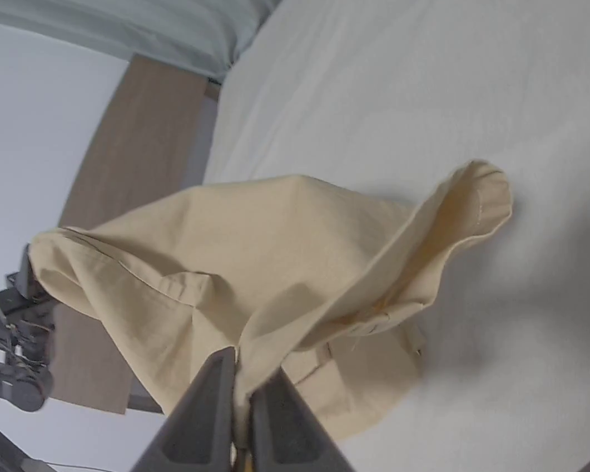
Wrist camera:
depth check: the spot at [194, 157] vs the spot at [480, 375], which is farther The spot at [194, 157]
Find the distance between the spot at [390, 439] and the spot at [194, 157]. Roughly 1183 millimetres
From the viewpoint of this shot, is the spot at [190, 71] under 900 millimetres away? No
